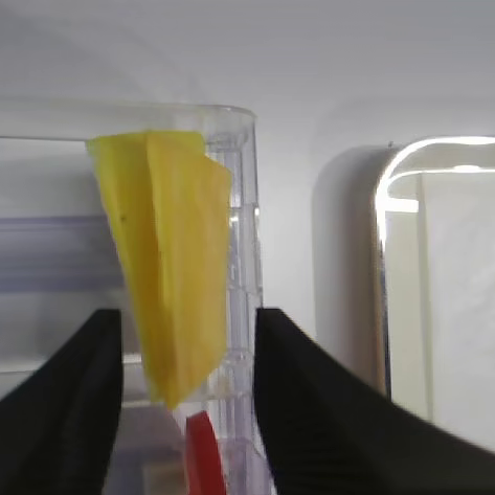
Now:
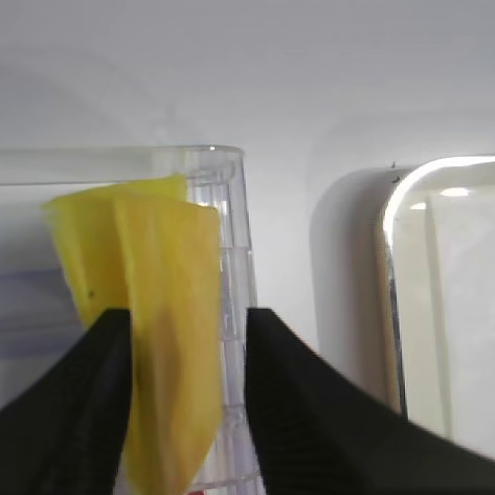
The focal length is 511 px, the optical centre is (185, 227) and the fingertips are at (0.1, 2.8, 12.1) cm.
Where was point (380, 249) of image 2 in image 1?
[373, 218]
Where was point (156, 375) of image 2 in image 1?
[174, 295]
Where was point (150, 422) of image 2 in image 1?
[167, 330]
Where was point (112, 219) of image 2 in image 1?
[144, 158]
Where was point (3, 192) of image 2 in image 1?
[45, 145]
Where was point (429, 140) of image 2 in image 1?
[424, 122]
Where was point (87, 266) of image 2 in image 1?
[120, 194]
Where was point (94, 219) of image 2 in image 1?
[129, 158]
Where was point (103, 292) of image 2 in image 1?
[133, 218]
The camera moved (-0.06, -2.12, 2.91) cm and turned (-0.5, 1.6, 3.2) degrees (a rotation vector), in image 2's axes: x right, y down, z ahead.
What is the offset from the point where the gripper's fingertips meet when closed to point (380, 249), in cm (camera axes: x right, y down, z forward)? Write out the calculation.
In image 1: (373, 218)
Lens distortion: small
With the camera's turn undone = (373, 218) rotated by (0.5, -1.6, -3.2) degrees = (356, 204)
Shift in y = 204 - 249 = -45 px
Pixels from centre = 204 - 227 = -23 px
Depth = (focal length * move down - pixels from centre * move ahead) / shift = (511 * (-2.12) - (-23) * 2.91) / (-45) = (-1083.32 - (-66.93)) / (-45) = -1016.39 / (-45) = 22.6 cm
Right of the camera = (x - centre x) * depth / focal length = (380 - 185) * 22.6 / 511 = 8.6 cm
Down from the camera = (y - centre y) * depth / focal length = (249 - 227) * 22.6 / 511 = 1.0 cm
Offset = (right, down, depth) - fingertips = (8.6, 1.0, 22.6) - (0.1, 2.8, 12.1) = (8.5, -1.8, 10.5) cm
Between the fingers? no
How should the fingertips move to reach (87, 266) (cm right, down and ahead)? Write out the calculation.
In image 1: (120, 194)
Lens distortion: small
With the camera's turn undone = (120, 194) rotated by (0.5, -1.6, -3.2) degrees = (104, 193)
Shift in y = 193 - 266 = -73 px
Pixels from centre = 193 - 227 = -34 px
Depth = (focal length * move down - pixels from centre * move ahead) / shift = (511 * (-2.12) - (-34) * 2.91) / (-73) = (-1083.32 - (-98.94)) / (-73) = -984.38 / (-73) = 13.5 cm
Right of the camera = (x - centre x) * depth / focal length = (87 - 185) * 13.5 / 511 = -2.6 cm
Down from the camera = (y - centre y) * depth / focal length = (266 - 227) * 13.5 / 511 = 1.0 cm
Offset = (right, down, depth) - fingertips = (-2.6, 1.0, 13.5) - (0.1, 2.8, 12.1) = (-2.7, -1.8, 1.4) cm
Between the fingers? no
